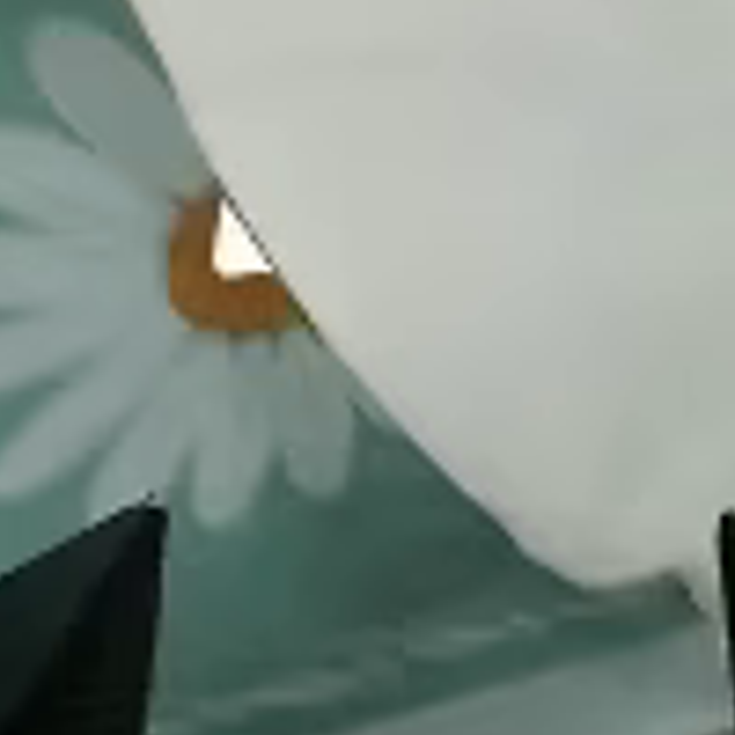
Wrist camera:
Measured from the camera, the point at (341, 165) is twenty-eight centimetres away.
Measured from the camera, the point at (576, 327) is thirty-three centimetres away.
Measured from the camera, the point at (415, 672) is thirty-six centimetres away.
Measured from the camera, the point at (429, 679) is thirty-seven centimetres away.
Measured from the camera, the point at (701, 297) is thirty-four centimetres away.
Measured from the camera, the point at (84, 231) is twenty-six centimetres away.
